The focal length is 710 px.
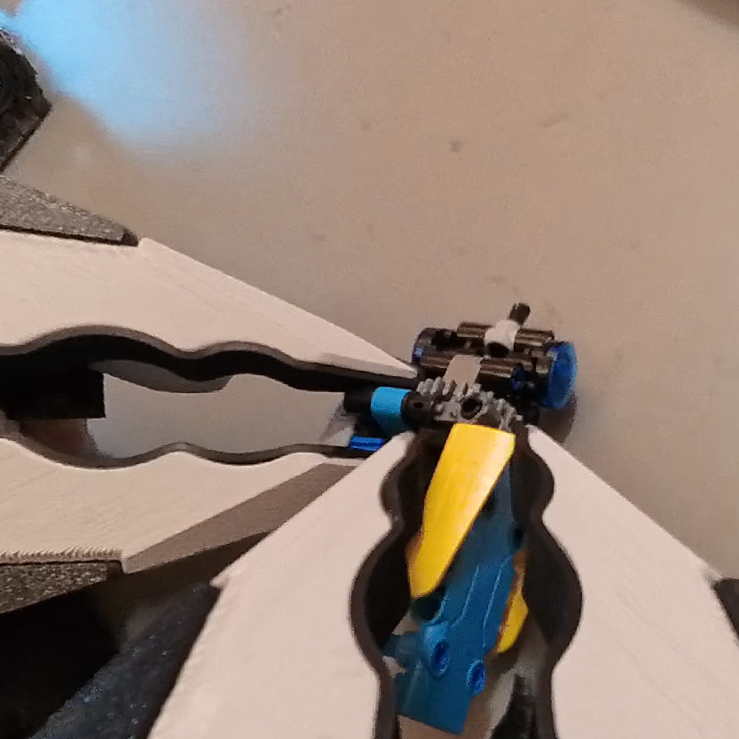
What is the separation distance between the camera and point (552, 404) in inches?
6.32

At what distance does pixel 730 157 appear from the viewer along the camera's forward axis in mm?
182

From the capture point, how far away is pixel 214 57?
0.34m

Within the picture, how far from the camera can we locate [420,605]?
13.4cm

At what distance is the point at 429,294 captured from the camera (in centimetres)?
21.6

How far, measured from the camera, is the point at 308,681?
0.249 ft

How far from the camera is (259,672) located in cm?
7.8
